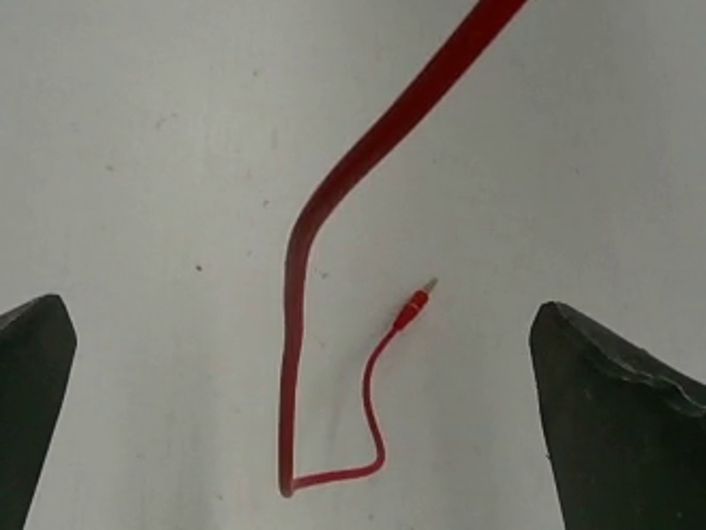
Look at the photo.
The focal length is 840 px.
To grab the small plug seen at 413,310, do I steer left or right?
Right
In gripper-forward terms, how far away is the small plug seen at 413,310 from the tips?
Around 132 mm
